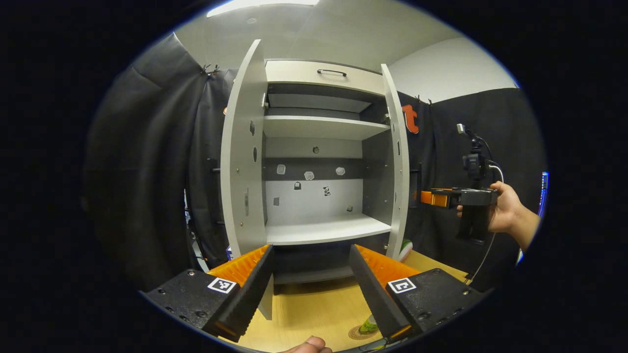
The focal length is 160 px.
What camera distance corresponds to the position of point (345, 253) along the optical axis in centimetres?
65.5

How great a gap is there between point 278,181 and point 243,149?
46.1 centimetres

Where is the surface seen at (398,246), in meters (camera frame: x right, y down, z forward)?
(0.301, 0.271, 0.445)

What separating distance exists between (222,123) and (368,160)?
31.02 inches

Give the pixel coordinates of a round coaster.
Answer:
(354, 333)

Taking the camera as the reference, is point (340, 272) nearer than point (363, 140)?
Yes

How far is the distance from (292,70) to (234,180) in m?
0.500

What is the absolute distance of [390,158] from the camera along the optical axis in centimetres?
53.7

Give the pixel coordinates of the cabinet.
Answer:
[319,147]

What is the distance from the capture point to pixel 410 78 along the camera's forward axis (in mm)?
1134

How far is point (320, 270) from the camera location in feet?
1.701

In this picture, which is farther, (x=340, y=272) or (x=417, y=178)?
(x=417, y=178)

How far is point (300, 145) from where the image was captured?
72.6cm

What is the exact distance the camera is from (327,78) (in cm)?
45.4

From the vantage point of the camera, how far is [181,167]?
1.832ft

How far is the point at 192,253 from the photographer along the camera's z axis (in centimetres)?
57.4

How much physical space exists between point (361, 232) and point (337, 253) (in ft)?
0.816

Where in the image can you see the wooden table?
(314, 306)

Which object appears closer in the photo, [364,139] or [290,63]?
[290,63]

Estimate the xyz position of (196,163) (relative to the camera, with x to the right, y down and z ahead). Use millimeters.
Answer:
(-604, -88, 647)
